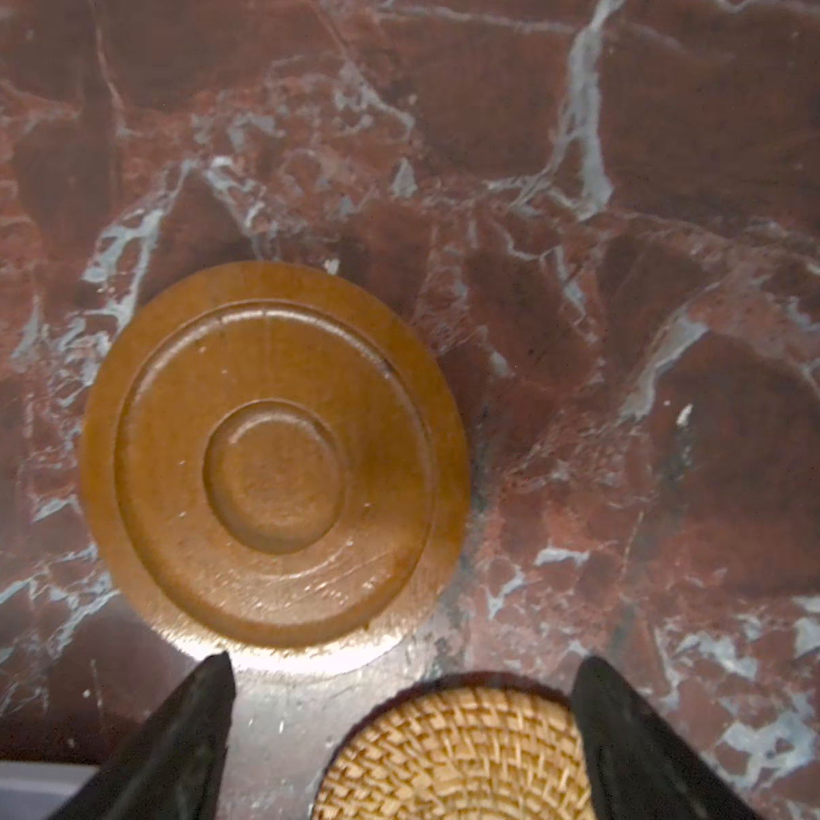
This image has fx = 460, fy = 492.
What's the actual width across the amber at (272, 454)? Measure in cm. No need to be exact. 11 centimeters
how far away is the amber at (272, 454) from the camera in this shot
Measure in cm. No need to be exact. 13 centimeters
